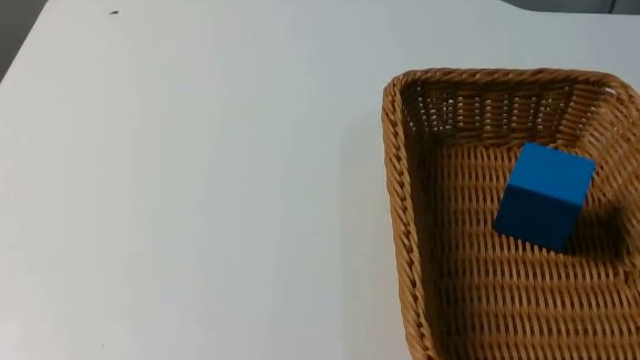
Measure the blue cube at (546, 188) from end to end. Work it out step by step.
Physical size ~ 6.7 cm
Endpoints: (530, 240), (559, 150)
Apparent size = sqrt((559 - 530)**2 + (240 - 150)**2) = 95 px
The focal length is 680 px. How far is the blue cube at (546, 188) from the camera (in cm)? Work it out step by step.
Distance from the camera = focal length * physical size / apparent size = 680 * 6.7 / 95 = 48.0 cm
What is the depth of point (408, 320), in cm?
40.2
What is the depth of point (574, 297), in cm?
47.4
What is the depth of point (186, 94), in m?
0.648
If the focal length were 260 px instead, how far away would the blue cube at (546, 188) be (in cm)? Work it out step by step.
Distance from the camera = focal length * physical size / apparent size = 260 * 6.7 / 95 = 18.3 cm
